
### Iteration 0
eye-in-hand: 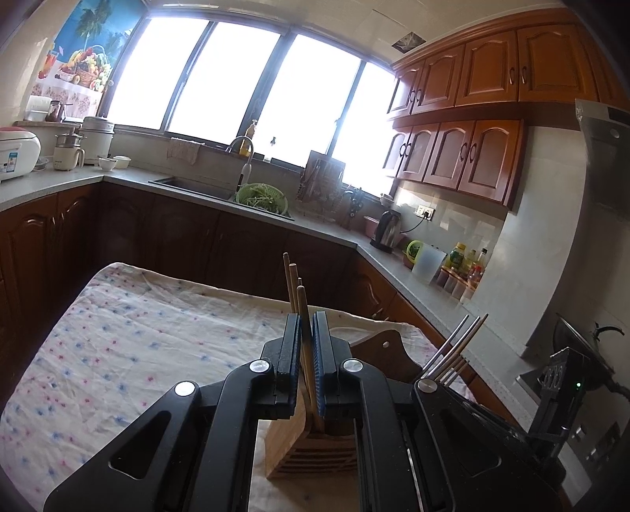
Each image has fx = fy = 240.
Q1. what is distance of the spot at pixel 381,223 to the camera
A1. 1.32 meters


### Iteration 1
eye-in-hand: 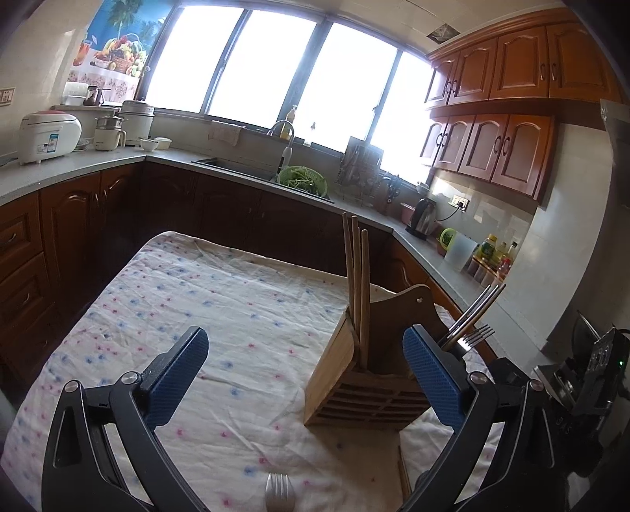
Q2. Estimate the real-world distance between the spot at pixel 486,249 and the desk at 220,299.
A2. 1.32 meters

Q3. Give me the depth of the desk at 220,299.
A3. 0.39 meters

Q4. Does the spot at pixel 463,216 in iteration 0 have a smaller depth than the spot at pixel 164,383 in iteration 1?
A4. no


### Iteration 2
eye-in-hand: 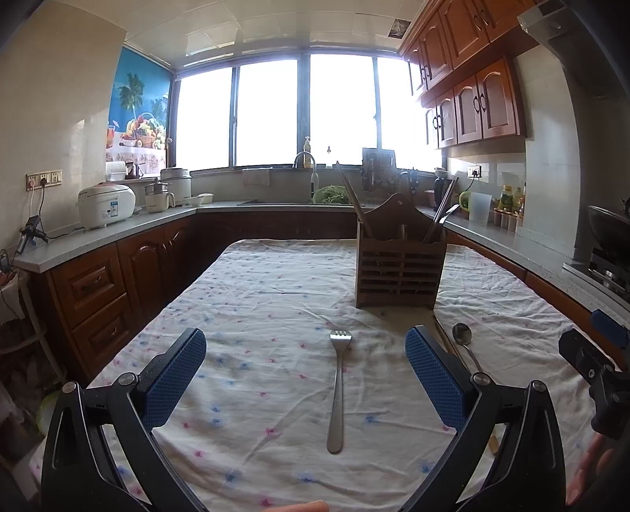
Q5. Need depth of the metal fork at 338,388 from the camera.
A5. 0.22 meters

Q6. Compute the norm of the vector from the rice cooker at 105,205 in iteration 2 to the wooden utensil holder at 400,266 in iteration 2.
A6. 1.29 meters

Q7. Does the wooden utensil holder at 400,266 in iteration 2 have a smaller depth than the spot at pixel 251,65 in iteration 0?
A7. yes

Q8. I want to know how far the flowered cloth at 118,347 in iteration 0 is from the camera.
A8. 0.25 meters

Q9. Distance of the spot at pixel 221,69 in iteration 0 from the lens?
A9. 1.40 meters

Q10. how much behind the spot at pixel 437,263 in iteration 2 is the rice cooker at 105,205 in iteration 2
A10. 0.55 meters

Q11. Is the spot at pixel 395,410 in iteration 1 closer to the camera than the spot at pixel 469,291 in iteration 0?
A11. yes

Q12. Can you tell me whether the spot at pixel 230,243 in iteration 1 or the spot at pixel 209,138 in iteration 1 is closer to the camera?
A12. the spot at pixel 230,243 in iteration 1

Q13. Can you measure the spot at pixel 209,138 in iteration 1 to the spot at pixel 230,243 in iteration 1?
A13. 0.86 meters

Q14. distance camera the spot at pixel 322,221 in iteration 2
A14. 1.42 meters

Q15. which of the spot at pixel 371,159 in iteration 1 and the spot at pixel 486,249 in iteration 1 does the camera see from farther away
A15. the spot at pixel 371,159 in iteration 1

